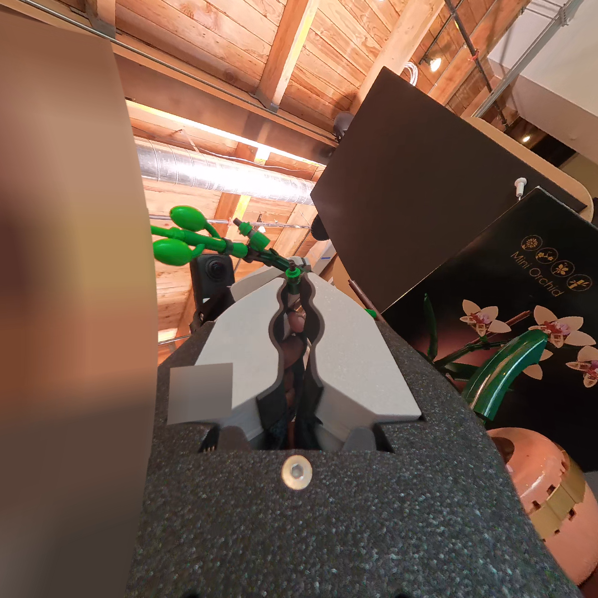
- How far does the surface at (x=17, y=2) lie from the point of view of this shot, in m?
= 1.21
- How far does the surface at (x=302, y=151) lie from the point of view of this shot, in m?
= 1.94
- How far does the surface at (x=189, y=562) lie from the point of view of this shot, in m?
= 0.04
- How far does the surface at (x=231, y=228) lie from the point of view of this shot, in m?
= 3.11
